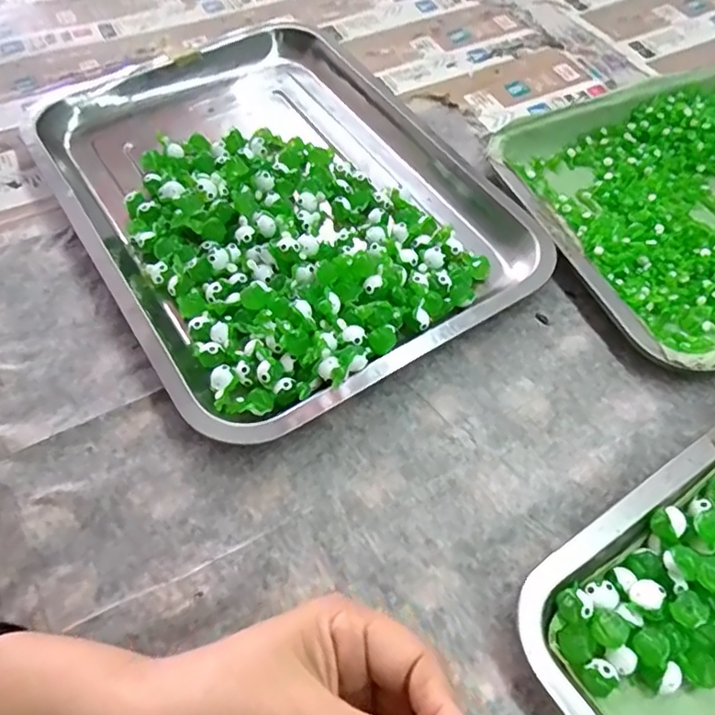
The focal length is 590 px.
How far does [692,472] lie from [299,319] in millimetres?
227

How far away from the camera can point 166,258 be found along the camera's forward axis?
0.386 metres

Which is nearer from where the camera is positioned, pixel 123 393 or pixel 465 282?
pixel 123 393

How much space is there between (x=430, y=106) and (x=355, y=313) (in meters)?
0.251

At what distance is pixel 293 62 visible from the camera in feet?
1.674

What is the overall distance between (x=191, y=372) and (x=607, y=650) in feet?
0.858

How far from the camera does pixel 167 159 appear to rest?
1.429ft

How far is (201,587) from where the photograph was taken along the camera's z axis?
286 mm

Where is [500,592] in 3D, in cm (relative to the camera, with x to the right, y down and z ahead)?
(7.1, 11.6, 28.8)

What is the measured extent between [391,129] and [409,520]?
31.6cm

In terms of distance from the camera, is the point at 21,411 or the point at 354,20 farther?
the point at 354,20

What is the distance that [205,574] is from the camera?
0.290 metres

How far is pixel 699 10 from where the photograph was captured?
0.593m

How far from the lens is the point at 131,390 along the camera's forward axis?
1.138ft

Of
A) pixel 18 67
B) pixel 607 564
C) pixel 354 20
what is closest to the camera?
pixel 607 564

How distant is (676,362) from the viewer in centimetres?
34.0

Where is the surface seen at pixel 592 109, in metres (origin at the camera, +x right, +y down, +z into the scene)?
(0.189, -0.199, 0.476)

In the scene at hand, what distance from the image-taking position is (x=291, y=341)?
337 millimetres

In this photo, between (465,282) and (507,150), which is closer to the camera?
(465,282)

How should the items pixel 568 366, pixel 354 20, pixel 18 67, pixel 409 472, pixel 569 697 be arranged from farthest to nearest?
pixel 354 20 > pixel 18 67 > pixel 568 366 > pixel 409 472 > pixel 569 697

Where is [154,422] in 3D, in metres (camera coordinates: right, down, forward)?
(-0.116, 0.038, 0.338)

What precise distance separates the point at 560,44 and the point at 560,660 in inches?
20.96

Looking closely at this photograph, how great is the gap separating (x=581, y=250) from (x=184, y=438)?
280 millimetres
